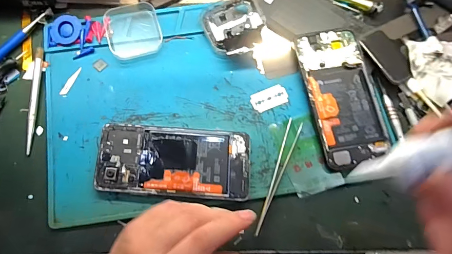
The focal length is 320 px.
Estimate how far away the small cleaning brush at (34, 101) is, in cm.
36.3
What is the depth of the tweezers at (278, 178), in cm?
33.5
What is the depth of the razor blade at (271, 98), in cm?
36.6
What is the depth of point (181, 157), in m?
0.333
